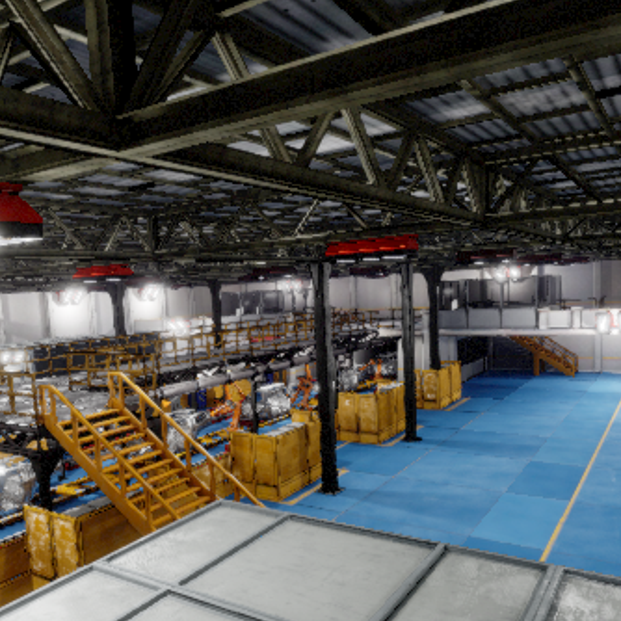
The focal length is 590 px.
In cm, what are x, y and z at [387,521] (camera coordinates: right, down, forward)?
(233, 649, 1778)

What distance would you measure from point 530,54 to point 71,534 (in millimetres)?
13933

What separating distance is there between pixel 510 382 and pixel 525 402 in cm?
727

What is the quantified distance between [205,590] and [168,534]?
1451mm

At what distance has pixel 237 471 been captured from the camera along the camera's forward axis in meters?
20.8

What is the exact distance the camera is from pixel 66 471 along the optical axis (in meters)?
24.4

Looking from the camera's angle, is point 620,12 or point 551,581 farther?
point 551,581

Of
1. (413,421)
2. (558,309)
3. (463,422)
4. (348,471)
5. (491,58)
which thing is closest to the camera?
(491,58)

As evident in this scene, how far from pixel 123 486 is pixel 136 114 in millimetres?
11116

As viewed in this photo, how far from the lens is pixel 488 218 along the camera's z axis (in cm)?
997

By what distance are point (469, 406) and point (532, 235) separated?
22586 millimetres

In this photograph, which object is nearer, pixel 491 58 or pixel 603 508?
pixel 491 58

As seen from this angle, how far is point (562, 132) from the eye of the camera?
8.87 metres

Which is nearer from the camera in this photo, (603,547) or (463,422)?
(603,547)

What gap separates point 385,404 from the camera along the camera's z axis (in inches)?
1082

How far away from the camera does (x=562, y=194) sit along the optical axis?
15496 mm

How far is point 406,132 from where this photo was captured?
758 centimetres

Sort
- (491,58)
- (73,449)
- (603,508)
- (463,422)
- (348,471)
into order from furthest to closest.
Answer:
(463,422)
(348,471)
(603,508)
(73,449)
(491,58)

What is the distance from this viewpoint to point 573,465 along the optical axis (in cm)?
2250

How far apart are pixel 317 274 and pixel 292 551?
14.8 metres

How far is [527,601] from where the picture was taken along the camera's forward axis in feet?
15.9

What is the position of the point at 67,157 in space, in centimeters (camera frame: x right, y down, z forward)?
(-153, -95, 377)

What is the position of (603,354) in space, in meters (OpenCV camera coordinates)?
(21.08, 3.37, 43.80)
